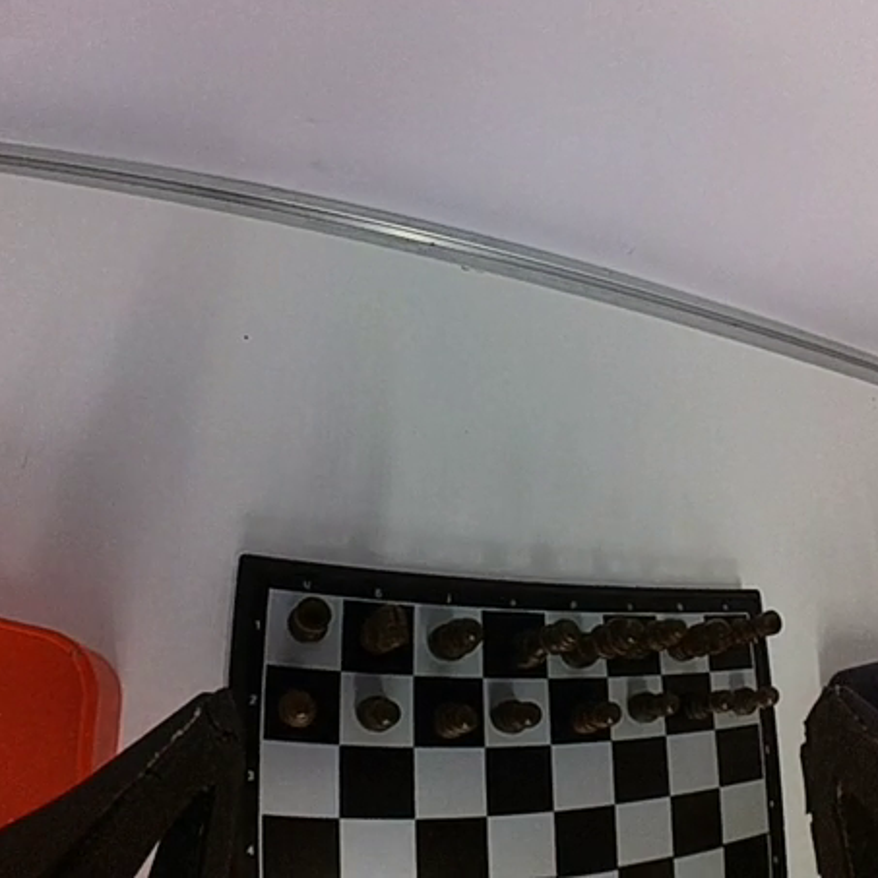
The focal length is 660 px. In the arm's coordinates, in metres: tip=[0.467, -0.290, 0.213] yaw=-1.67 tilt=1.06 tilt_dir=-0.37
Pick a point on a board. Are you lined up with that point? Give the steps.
Board: pixel (673, 795)
Going straight down, the gripper lands at: (327, 747)
Offset right in the image ≈ 0.166 m
Offset up in the image ≈ -0.021 m
Image right, in the arm's axes = (cos(yaw), sin(yaw)) = (cos(-1.67), sin(-1.67)) = (-0.099, -0.995)
Image up, in the arm's axes = (-sin(yaw), cos(yaw)) = (0.995, -0.099)
Move = offset right × image right + offset up × image up = 0.166 × (-0.099, -0.995) + (-0.021) × (0.995, -0.099) = (-0.037, -0.163) m
Goal = tip + move = (0.467, -0.290) + (-0.037, -0.163) = (0.430, -0.453) m
Length of the move = √((-0.037)² + (-0.163)²) = 0.167 m
Lined up (within 0.02 m)? 0.167 ≥ 0.02, so no
